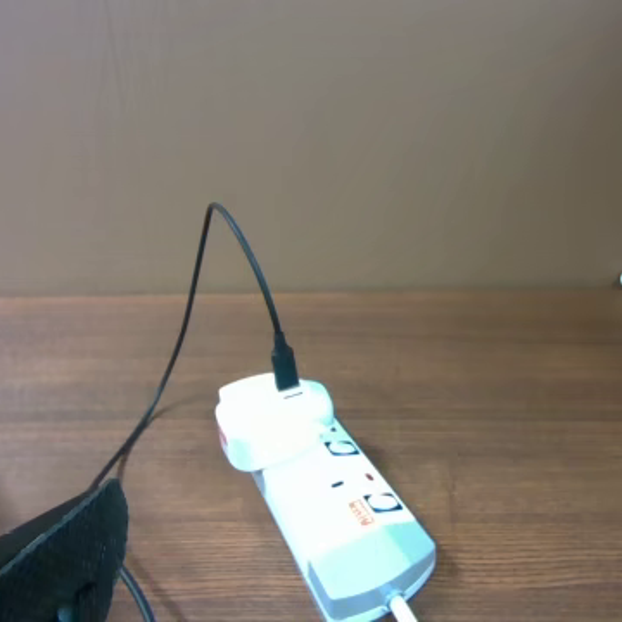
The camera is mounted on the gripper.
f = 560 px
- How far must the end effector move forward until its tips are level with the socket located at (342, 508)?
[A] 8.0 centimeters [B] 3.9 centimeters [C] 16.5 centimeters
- [C]
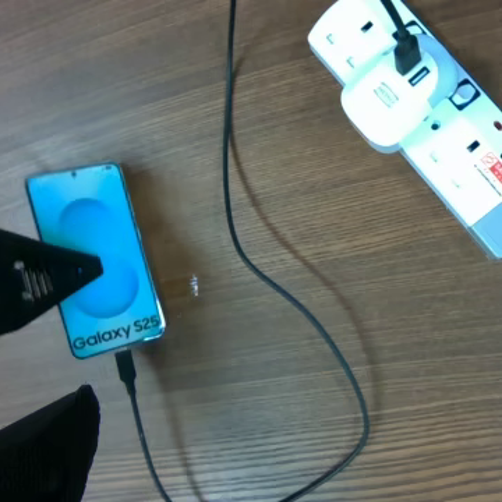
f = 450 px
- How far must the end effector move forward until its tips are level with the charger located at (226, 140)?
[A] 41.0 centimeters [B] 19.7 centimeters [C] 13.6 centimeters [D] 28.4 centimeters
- [D]
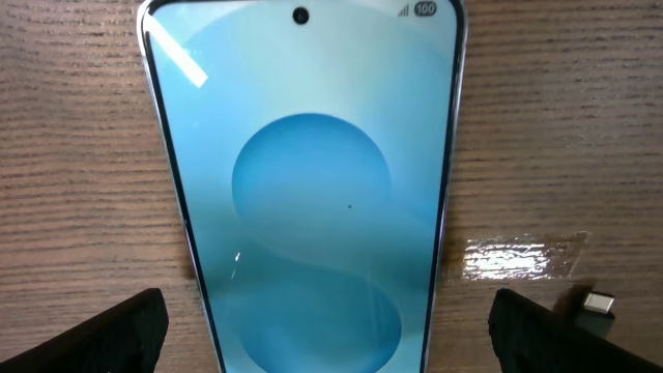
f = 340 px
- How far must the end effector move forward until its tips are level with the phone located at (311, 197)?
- 0.8 centimeters
